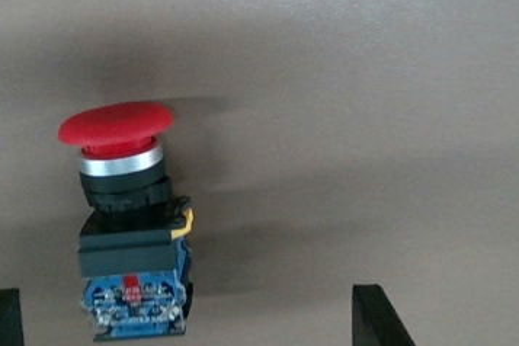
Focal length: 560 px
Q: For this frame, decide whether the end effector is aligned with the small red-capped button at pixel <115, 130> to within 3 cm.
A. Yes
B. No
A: B. No
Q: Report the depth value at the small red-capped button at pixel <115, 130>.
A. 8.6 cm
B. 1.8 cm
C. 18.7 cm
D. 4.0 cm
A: C. 18.7 cm
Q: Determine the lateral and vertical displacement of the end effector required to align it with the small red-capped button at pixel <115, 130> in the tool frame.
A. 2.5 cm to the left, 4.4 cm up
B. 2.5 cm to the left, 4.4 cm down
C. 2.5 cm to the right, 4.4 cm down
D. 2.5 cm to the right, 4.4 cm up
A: A. 2.5 cm to the left, 4.4 cm up
